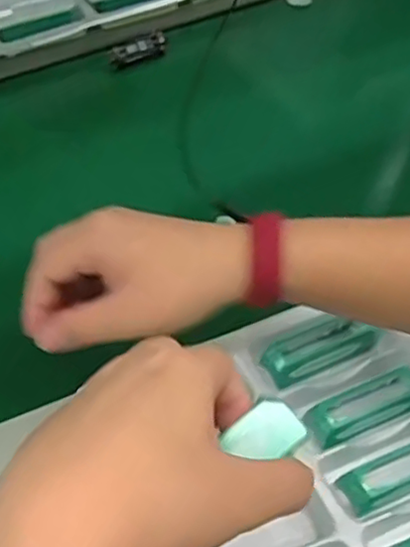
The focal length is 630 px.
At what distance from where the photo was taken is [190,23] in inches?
30.54

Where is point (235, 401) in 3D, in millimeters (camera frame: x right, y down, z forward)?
(14, 58, 280)

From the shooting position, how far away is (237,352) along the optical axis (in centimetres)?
45.1

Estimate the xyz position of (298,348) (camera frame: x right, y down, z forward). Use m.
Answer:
(0.067, 0.057, 0.471)

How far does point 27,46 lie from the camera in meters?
0.713

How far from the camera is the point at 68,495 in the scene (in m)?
0.179

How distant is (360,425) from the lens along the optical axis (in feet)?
1.399

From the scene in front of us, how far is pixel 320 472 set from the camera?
0.406 metres

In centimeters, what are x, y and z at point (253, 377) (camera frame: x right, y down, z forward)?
(3.3, 7.4, 44.2)

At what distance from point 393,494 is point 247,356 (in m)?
0.131

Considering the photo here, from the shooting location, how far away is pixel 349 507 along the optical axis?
0.398 meters

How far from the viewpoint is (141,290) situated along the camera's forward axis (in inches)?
14.19

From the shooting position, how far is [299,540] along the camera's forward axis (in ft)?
1.260
